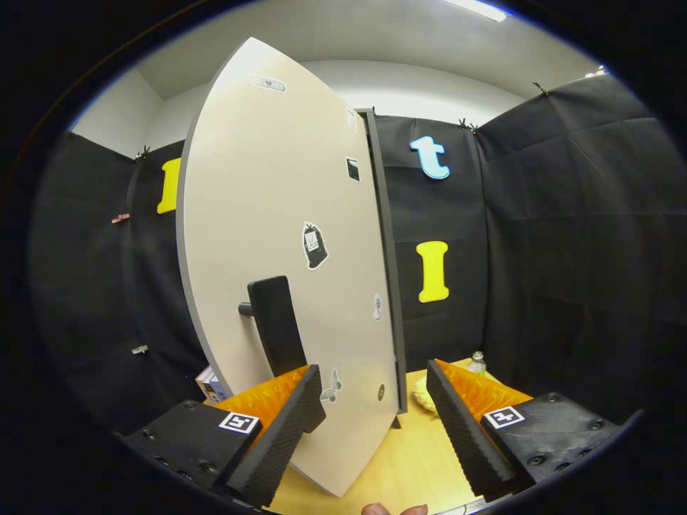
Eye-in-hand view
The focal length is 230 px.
Operator: Is the box seen at (212, 386) at less than 40 in from the camera? Write 1 for yes and 0 for no.
Robot: 1
Operator: Which lies at the greater depth: point (537, 285) or point (499, 335)?
Robot: The more distant is point (499, 335).
Operator: how far away is point (447, 345) from the camera in this shot
Robot: Somewhere near 40.6 in.
Operator: ok so point (434, 114) and point (528, 151), which one is further away from the camera in this shot
Robot: Point (434, 114).
Operator: Can you tell how far point (439, 258) is from the camera?
Robot: Roughly 39.6 in from the viewpoint.
